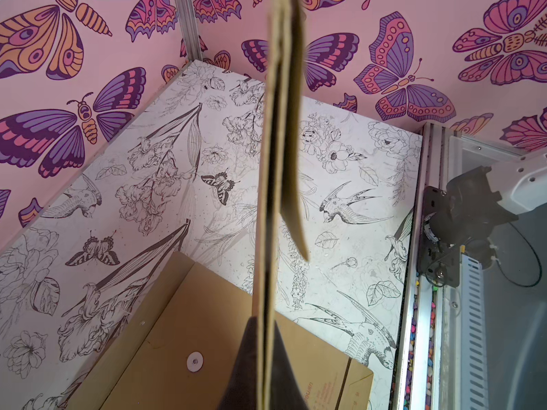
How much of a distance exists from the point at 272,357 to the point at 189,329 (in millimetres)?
364

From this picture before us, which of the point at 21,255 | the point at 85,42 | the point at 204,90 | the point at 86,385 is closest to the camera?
the point at 86,385

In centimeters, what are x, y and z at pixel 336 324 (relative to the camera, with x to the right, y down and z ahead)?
(10.7, 19.2, 40.3)

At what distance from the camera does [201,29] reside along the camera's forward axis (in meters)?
0.684

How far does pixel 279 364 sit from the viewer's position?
0.230 feet

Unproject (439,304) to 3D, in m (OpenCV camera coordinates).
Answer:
(0.294, 0.166, 0.427)

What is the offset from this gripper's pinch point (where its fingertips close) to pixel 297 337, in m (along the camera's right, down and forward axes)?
(0.044, 0.156, 0.290)

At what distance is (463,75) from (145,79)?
30.79 inches

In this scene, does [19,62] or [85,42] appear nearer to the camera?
[19,62]

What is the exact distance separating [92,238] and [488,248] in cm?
78.3

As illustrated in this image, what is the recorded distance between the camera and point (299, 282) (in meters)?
0.429

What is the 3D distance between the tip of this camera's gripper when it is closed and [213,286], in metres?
0.342

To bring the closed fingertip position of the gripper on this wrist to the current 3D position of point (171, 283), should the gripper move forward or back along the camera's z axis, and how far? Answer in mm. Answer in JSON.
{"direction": "forward", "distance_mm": 295}

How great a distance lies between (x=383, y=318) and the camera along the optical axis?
1.356 ft

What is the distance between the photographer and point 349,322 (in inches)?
15.98

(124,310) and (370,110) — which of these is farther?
(370,110)

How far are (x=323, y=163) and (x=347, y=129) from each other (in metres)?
0.133

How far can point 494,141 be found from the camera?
2.014 feet

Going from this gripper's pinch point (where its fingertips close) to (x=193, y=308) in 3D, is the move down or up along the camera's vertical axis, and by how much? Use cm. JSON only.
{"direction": "down", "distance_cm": 11.6}

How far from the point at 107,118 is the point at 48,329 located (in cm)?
43.4

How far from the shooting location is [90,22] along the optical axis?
0.443 metres

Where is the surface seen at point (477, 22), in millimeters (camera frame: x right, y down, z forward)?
(392, -330, 457)

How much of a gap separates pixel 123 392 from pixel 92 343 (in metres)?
0.091

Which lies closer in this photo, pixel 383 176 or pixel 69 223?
pixel 69 223

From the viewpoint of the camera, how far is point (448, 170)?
569mm

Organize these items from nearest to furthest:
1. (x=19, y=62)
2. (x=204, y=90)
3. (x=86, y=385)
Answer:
1. (x=86, y=385)
2. (x=19, y=62)
3. (x=204, y=90)

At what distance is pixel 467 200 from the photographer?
376 millimetres
